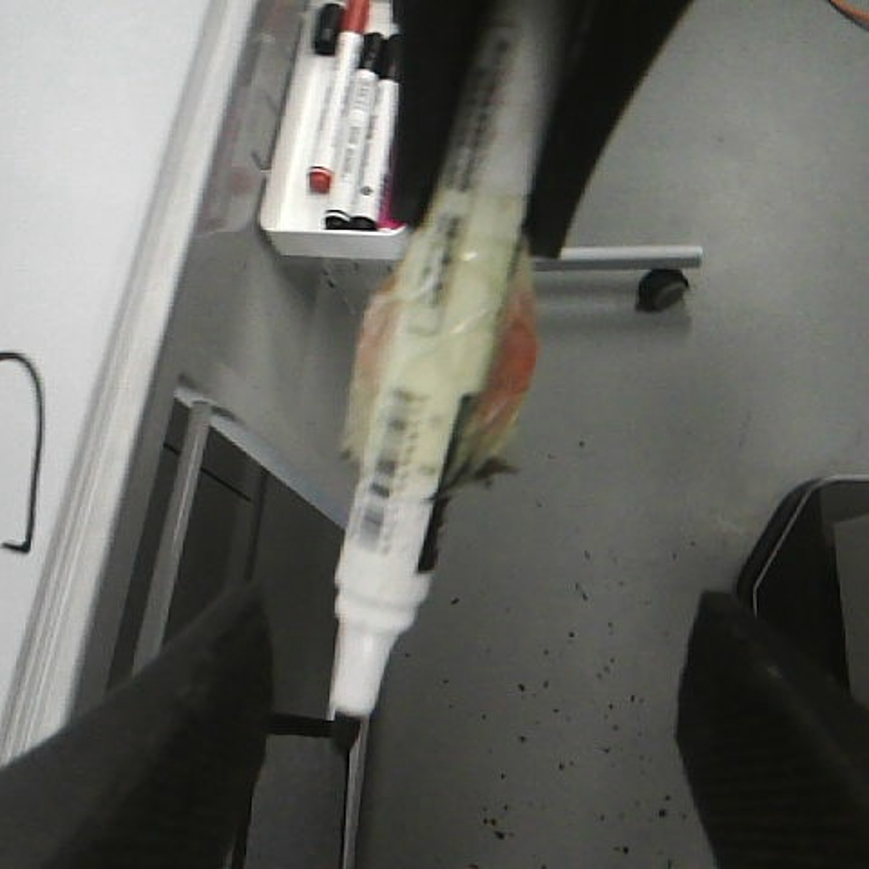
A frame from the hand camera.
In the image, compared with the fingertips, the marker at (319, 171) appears higher.
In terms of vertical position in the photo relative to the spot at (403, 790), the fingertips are further up.
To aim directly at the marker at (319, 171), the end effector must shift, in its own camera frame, up.
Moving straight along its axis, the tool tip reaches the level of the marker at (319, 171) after 43.3 cm.
